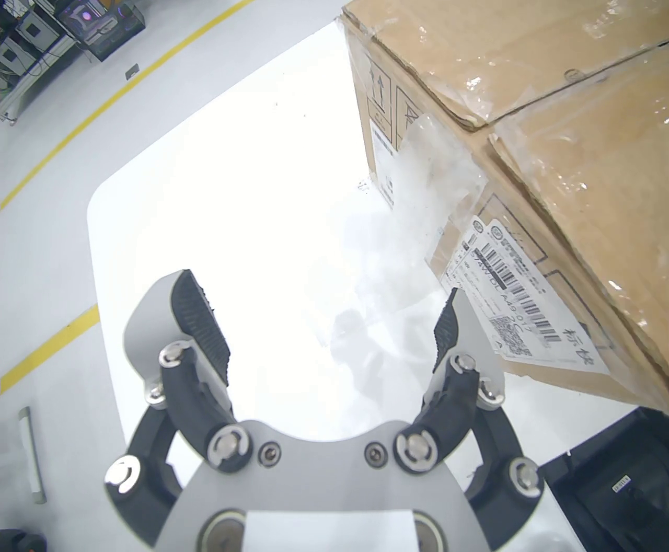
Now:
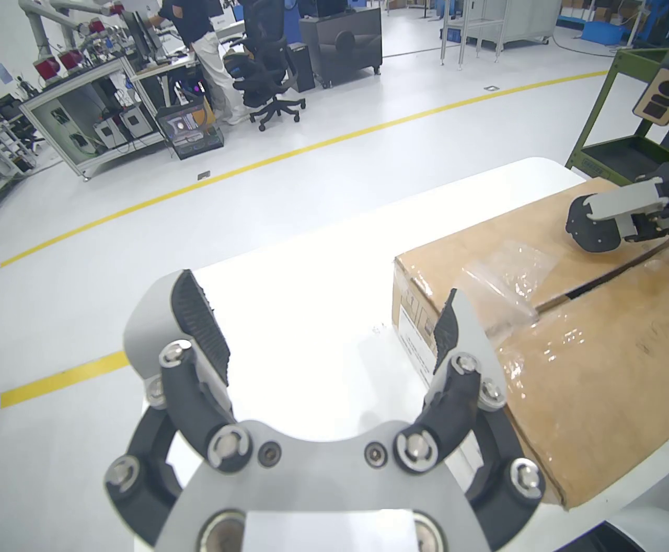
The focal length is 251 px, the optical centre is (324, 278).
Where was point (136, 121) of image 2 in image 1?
[36, 30]
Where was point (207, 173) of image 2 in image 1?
[136, 68]
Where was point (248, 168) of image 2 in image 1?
[182, 45]
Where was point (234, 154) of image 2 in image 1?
[161, 33]
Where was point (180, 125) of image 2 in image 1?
[85, 16]
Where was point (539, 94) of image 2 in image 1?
out of view
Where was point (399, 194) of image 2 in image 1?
hidden
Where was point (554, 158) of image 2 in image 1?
out of view
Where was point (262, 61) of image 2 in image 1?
out of view
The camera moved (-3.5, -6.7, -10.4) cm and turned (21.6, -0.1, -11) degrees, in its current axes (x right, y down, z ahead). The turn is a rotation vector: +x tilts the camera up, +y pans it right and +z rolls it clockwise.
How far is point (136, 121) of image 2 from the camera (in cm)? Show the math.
In image 1: (36, 30)
Lens distortion: too large to triangulate
Depth by eye ≈ 242.9 cm
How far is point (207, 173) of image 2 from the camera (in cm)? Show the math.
In image 1: (136, 68)
Lens distortion: too large to triangulate
Depth by eye ≈ 216.5 cm
